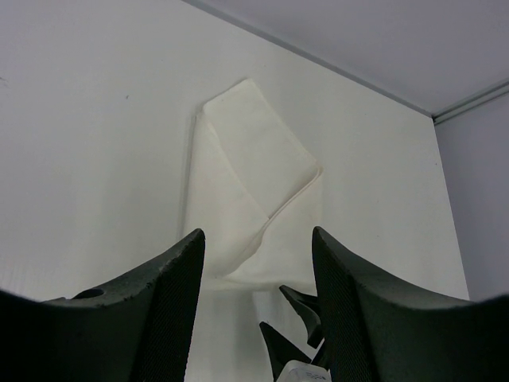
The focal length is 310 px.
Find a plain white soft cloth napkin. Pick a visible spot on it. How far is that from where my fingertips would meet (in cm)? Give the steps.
Where the fingertips would meet: pixel (255, 231), depth ~ 14.9 cm
Plain white soft cloth napkin: pixel (255, 187), depth ~ 47.2 cm
Ahead = object depth - fingertip depth = 47.2 - 14.9 = 32.3 cm
Right of the fingertips ~ -0.3 cm
Down from the fingertips ~ -2.6 cm
Distance = sqrt(ahead**2 + right**2 + down**2) = sqrt(32.3**2 + (-0.3)**2 + (-2.6)**2) = 32.4 cm
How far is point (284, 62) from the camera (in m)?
0.581
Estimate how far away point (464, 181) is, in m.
0.813
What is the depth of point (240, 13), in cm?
54.5
